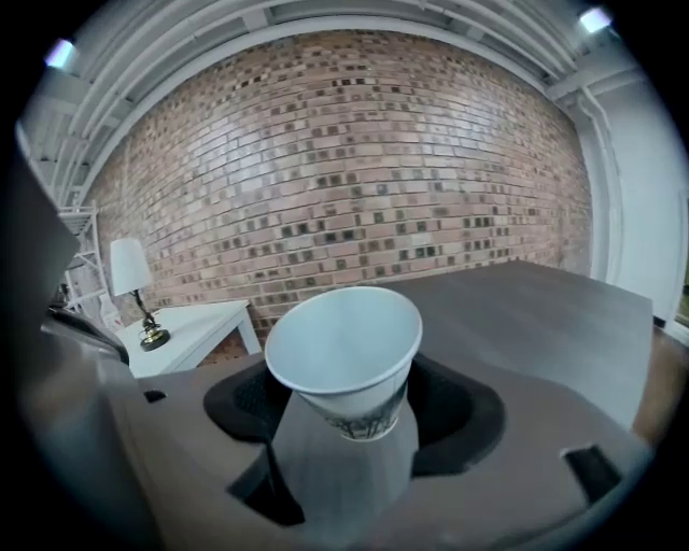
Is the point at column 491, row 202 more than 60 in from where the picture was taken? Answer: Nope.
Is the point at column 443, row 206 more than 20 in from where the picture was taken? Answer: Yep.
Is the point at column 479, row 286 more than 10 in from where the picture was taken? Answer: Yep.
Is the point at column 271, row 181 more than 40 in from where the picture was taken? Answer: Nope.
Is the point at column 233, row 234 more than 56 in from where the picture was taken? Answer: Nope.
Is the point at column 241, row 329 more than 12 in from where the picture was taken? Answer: Yep.
